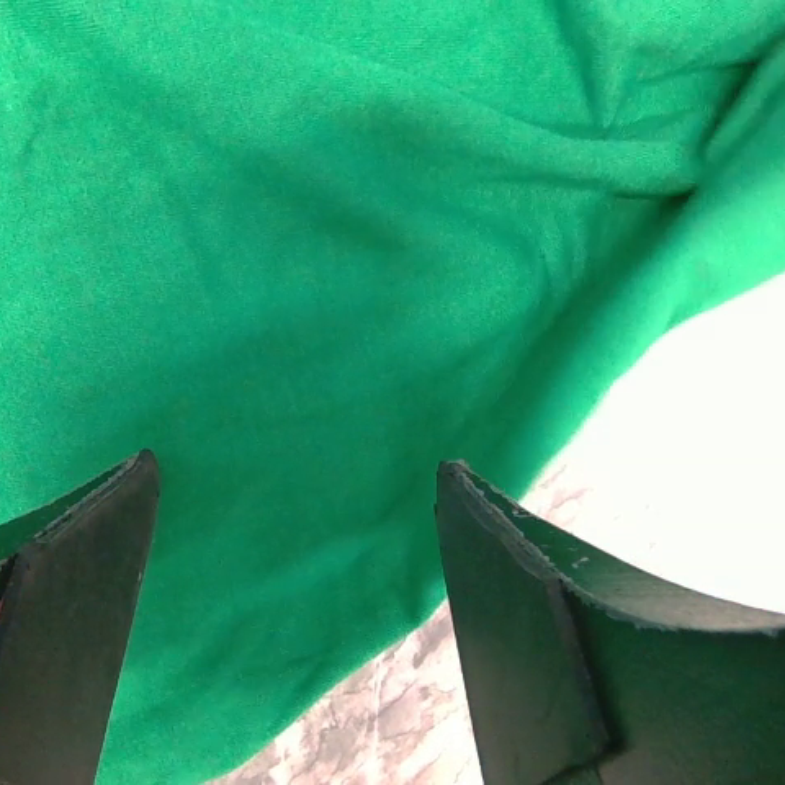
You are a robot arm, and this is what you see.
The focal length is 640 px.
Hey, is the green t-shirt located at column 290, row 246 within 5 inches of your fingertips right now? (Y/N) -> Y.
